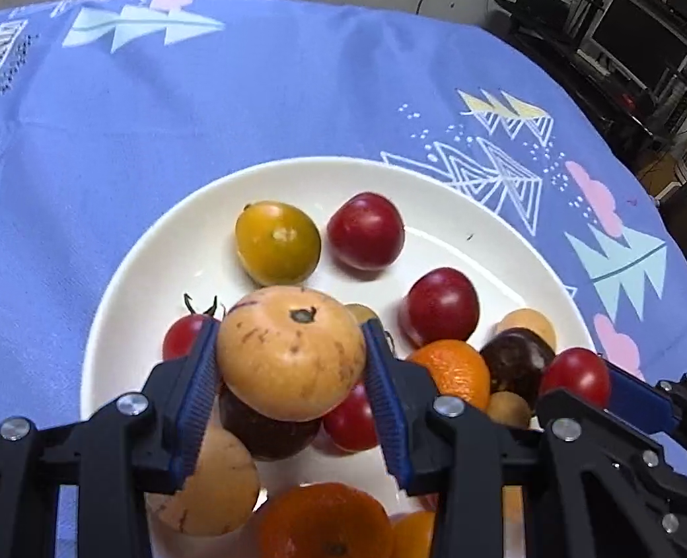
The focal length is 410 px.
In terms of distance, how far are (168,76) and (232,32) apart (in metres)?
0.101

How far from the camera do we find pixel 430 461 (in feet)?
0.241

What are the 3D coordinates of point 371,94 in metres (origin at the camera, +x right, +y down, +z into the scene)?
(0.028, -0.164, 0.336)

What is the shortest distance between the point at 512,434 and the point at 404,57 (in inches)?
16.09

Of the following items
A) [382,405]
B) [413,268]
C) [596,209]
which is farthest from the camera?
[596,209]

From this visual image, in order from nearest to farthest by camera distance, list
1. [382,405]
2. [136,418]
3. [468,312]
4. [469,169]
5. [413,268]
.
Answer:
[136,418] → [382,405] → [468,312] → [413,268] → [469,169]

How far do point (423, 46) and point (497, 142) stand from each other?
0.541 ft

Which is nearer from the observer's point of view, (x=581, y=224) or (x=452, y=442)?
(x=452, y=442)

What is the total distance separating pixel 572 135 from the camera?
0.404 meters

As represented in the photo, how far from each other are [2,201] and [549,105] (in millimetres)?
546

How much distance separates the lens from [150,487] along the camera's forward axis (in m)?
0.066

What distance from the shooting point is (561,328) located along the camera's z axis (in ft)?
0.722

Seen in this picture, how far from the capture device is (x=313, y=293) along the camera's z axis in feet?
0.373

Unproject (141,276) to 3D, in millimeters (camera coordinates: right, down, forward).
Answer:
(-83, 1, 154)

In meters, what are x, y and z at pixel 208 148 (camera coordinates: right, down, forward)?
(-0.088, -0.084, 0.245)

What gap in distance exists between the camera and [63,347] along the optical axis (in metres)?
0.151

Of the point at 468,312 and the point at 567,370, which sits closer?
the point at 567,370

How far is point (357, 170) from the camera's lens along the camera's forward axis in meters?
0.226

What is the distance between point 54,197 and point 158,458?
0.193 meters

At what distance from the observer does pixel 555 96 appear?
0.437 m

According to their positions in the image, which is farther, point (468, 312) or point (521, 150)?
point (521, 150)

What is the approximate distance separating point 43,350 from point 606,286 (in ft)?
1.277

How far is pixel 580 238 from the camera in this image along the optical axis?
318 mm
